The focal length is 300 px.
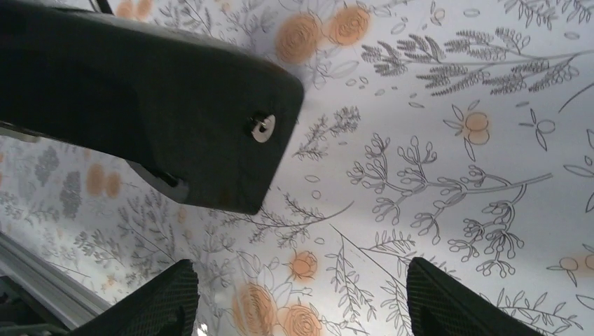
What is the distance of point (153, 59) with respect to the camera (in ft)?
0.448

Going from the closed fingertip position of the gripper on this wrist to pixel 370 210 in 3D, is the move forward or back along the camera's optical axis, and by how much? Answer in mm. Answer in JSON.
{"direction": "forward", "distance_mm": 88}

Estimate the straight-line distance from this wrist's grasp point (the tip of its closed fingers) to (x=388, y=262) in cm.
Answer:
9.6

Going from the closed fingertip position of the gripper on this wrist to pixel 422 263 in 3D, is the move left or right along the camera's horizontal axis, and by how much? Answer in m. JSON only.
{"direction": "right", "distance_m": 0.034}

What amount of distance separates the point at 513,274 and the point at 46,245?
0.512 metres

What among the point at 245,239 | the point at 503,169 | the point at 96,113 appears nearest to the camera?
the point at 96,113

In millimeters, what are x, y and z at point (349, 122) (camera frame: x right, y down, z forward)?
(33, -31, 195)

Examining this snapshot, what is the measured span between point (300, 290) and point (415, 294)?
0.417ft

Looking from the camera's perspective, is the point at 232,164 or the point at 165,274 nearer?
the point at 165,274

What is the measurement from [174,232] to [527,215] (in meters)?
0.260

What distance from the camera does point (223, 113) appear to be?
0.169 meters

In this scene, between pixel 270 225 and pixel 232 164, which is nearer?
pixel 232 164

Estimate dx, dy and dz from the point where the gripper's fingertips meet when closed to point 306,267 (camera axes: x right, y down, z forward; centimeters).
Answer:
(0.4, 3.1, 10.6)

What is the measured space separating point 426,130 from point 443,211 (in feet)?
0.152

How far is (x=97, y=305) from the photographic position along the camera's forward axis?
1.062 ft

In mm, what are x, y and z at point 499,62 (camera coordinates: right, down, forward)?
(105, -57, 156)

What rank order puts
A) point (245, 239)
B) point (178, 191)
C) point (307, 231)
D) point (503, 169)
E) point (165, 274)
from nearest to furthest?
point (165, 274) < point (503, 169) < point (178, 191) < point (307, 231) < point (245, 239)

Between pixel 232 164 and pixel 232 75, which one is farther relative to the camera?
pixel 232 164

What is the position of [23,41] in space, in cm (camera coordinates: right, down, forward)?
(-10.4, -4.9, 11.3)

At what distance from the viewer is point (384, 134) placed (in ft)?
0.602

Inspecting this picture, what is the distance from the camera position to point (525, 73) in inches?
5.89

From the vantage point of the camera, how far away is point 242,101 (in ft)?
0.575

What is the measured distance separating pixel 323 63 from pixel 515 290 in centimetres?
17.1

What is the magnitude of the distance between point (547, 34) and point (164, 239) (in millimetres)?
308

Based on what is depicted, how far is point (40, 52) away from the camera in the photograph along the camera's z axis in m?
0.115

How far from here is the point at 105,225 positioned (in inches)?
13.03

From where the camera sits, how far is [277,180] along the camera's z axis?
22.0 centimetres
